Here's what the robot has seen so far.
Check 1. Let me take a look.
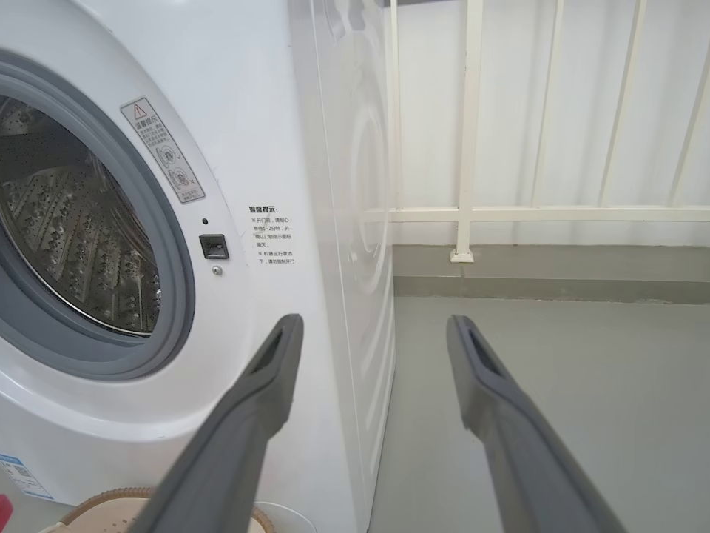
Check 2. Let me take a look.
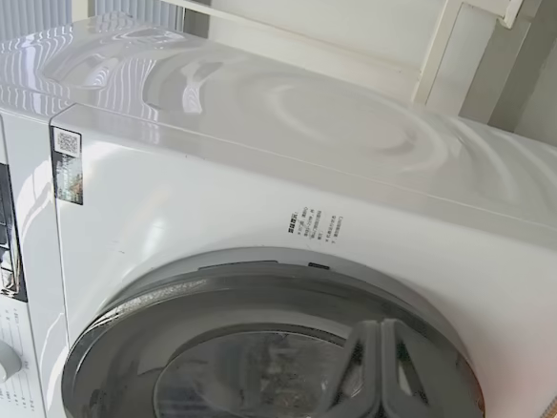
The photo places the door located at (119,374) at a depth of 21in.
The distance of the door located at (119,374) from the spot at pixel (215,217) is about 8in.
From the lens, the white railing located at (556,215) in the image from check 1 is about 46in away.
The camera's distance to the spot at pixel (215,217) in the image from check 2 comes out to 19in.
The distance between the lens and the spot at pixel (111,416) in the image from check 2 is 22in.
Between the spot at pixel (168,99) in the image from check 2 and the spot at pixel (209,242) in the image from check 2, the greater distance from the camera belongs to the spot at pixel (168,99) in the image from check 2.
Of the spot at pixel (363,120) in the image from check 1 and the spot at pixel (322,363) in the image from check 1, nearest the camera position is the spot at pixel (322,363) in the image from check 1.
